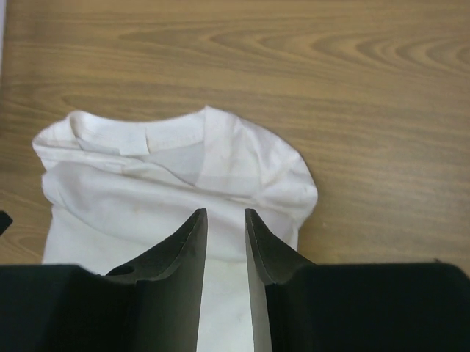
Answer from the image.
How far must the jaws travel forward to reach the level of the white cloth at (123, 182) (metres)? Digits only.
0.076
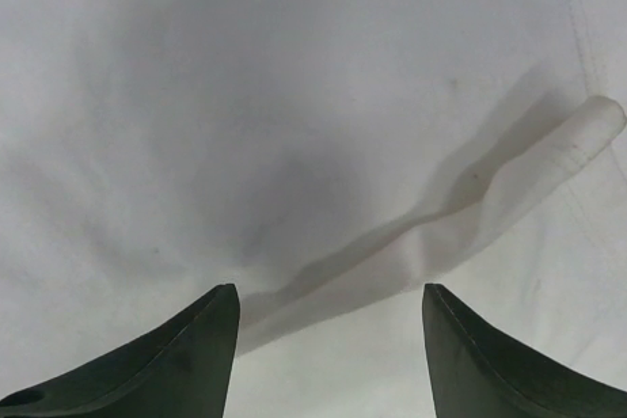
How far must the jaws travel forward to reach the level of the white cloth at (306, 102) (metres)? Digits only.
0.041
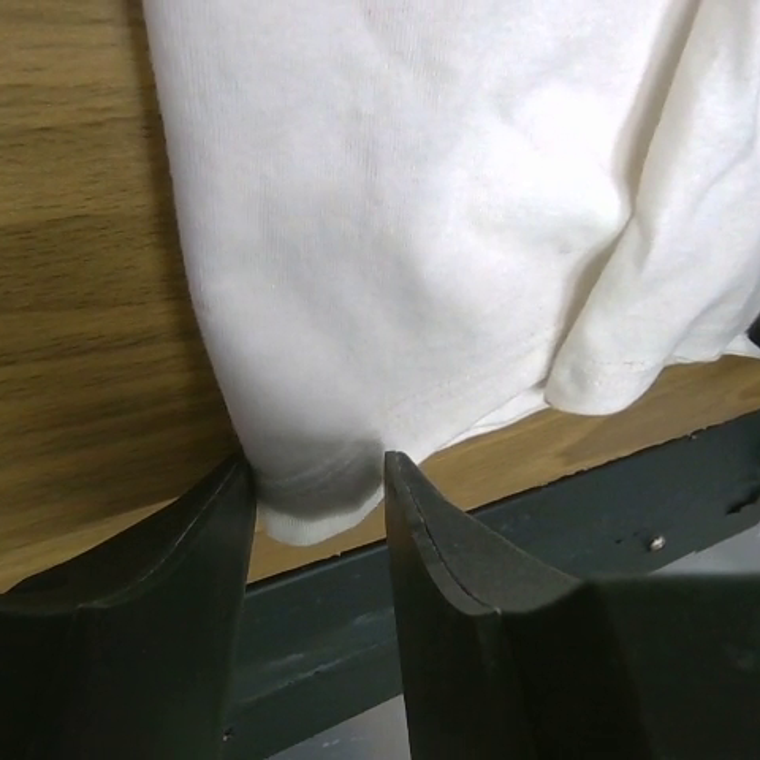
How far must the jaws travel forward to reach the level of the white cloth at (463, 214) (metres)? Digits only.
0.025
